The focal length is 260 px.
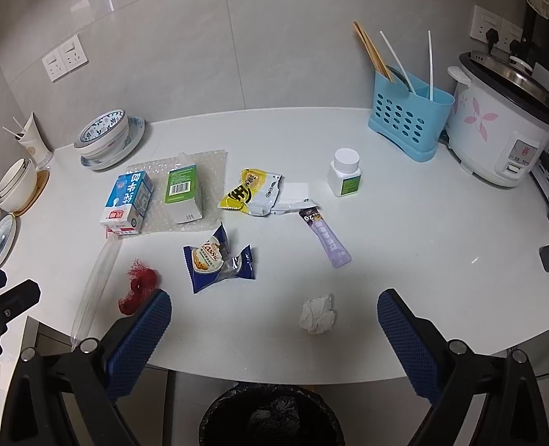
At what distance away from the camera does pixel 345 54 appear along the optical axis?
0.433 metres

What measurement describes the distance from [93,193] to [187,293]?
0.362 metres

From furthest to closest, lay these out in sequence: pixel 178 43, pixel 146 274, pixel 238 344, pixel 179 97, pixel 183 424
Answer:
1. pixel 183 424
2. pixel 179 97
3. pixel 178 43
4. pixel 146 274
5. pixel 238 344

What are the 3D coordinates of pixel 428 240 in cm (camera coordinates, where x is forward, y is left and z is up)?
(33.2, -22.9, -2.6)

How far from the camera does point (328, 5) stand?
347 millimetres

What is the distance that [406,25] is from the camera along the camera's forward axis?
349 millimetres

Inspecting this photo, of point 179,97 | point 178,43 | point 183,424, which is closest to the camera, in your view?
point 178,43

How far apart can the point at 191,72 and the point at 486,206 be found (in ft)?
2.202

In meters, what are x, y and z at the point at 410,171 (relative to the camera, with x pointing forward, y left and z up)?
(0.415, -0.249, 0.095)

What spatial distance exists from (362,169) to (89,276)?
0.515 metres

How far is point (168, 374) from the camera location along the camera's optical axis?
0.948 m

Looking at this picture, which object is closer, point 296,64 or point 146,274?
point 146,274

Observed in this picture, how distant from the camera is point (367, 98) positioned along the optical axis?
1.690ft

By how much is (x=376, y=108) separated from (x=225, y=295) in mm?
443

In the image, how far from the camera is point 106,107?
1.774 ft

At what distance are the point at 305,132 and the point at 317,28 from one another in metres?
0.227

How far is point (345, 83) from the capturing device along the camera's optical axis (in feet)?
1.613

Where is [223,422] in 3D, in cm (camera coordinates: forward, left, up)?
(43.1, 11.5, -44.0)

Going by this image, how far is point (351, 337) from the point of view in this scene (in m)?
0.272

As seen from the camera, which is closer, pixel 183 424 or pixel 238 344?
pixel 238 344

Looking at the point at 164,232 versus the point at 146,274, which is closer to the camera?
the point at 146,274

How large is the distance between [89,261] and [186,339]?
0.245 metres

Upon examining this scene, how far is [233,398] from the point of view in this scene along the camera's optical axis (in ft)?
1.369
